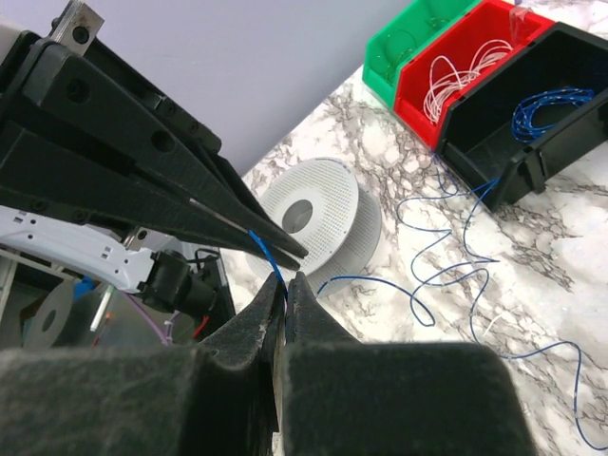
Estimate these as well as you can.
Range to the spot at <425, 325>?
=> 41.5 cm
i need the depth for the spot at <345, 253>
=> 52.5 cm
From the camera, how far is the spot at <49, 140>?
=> 12.7 cm
